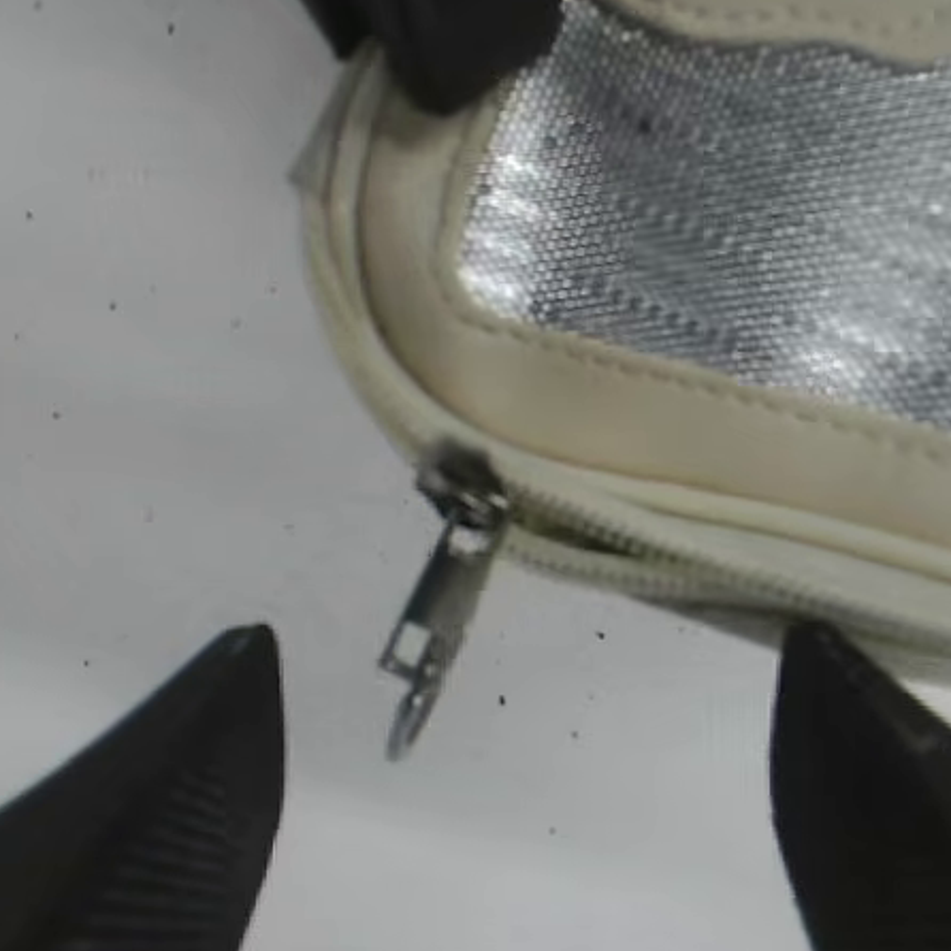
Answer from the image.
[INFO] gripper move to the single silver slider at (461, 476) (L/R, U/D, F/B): Left: 0 inches; up: 1 inch; forward: 0 inches.
